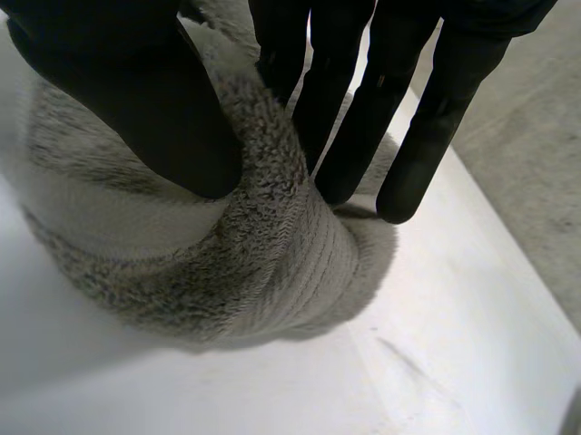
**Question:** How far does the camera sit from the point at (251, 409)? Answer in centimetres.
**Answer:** roughly 14 cm

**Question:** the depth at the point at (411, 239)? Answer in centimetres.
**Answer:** roughly 31 cm

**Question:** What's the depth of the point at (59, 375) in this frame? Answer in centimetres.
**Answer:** roughly 11 cm

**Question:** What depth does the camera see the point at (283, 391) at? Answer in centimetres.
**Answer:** roughly 15 cm

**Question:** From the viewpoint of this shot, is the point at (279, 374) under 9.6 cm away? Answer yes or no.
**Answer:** no

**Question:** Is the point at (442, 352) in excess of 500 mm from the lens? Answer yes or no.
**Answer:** no

